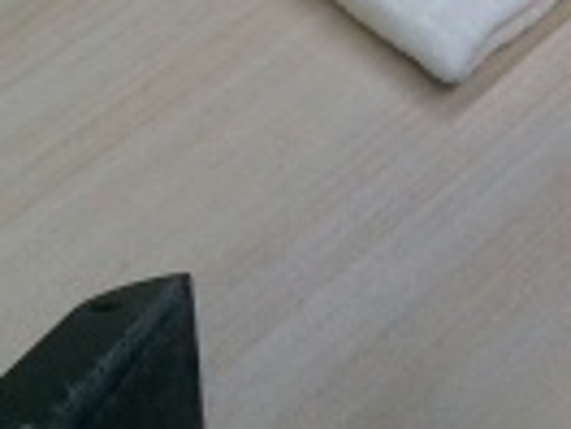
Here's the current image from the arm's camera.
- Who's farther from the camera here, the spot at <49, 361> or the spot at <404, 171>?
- The more distant is the spot at <404, 171>.
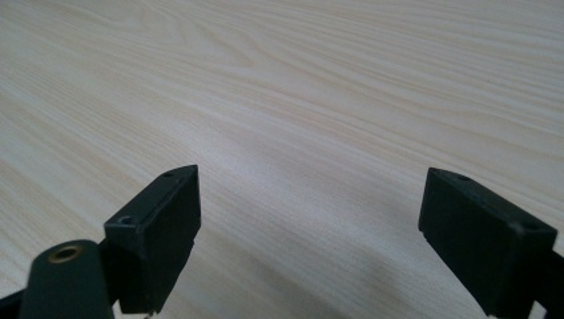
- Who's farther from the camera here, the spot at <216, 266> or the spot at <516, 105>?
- The more distant is the spot at <516, 105>.
